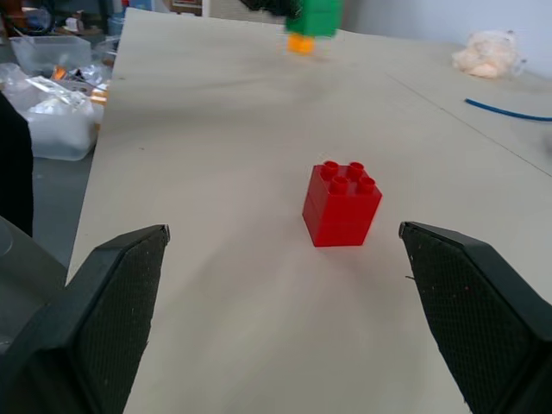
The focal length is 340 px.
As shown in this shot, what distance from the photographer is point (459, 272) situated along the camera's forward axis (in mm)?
74

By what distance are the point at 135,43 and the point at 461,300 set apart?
521 millimetres

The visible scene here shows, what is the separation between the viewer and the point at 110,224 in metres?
0.19

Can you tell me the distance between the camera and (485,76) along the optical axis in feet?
2.02

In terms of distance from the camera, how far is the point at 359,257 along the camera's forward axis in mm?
194

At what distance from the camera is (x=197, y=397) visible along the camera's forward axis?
11.7 centimetres

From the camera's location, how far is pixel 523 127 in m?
0.42

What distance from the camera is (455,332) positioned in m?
0.07

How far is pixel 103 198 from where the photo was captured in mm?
206

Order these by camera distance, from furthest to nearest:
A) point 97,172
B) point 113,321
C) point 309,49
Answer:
1. point 309,49
2. point 97,172
3. point 113,321

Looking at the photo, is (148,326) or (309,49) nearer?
(148,326)

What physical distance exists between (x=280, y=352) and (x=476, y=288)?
0.09 meters

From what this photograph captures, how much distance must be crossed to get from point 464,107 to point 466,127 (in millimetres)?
82

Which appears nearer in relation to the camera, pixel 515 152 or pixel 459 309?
pixel 459 309

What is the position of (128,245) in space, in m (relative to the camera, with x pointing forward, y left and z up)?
(0.077, 0.032, -0.009)

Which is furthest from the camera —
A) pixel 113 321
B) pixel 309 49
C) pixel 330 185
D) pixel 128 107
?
pixel 309 49

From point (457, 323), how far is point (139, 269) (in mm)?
73

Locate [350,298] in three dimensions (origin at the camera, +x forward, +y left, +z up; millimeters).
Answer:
(167, -40, -46)

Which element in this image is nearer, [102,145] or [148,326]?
[148,326]

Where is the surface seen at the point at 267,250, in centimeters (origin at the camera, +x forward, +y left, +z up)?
(18.8, 0.1, -2.5)

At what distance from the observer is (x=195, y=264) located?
0.569ft

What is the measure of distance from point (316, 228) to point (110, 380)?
0.14 meters
